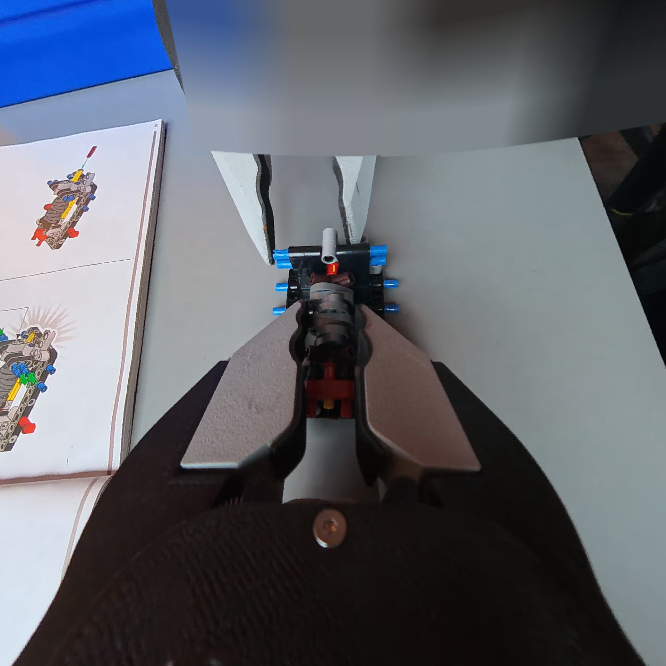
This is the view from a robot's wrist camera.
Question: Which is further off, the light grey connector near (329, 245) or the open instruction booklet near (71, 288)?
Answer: The open instruction booklet.

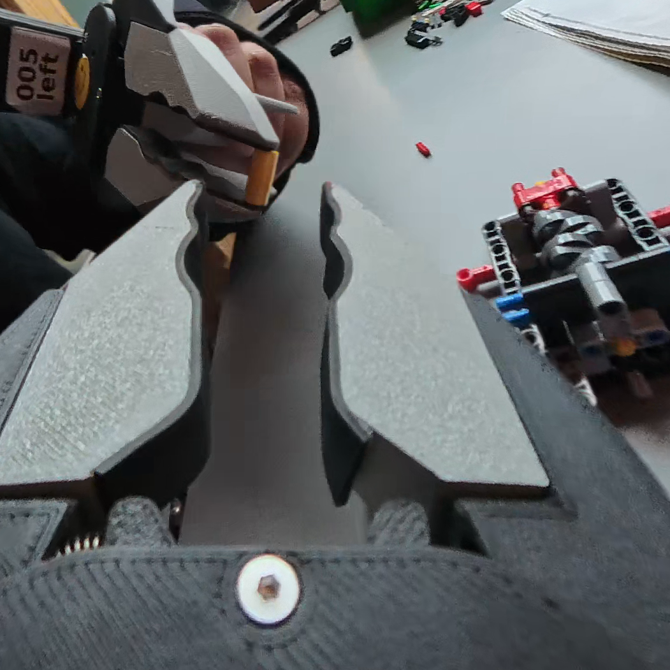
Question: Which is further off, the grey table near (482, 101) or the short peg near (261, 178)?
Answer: The grey table.

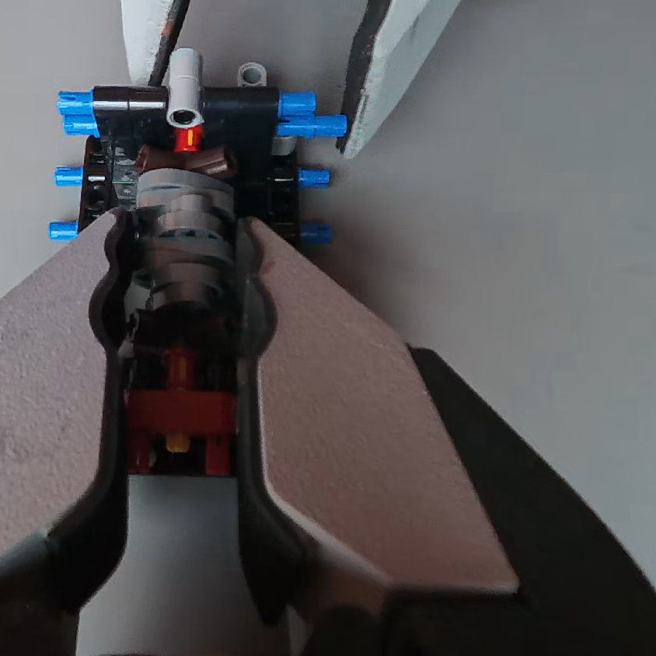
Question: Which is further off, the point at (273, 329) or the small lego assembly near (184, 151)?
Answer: The small lego assembly near (184, 151).

